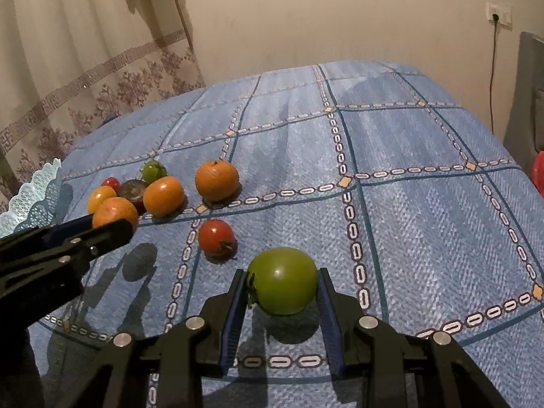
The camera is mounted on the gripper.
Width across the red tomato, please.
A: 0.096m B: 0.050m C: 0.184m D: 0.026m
D: 0.026m
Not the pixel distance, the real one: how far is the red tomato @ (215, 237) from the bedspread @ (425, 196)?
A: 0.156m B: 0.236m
A: 0.156m
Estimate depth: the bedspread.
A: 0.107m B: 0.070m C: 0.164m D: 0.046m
C: 0.164m
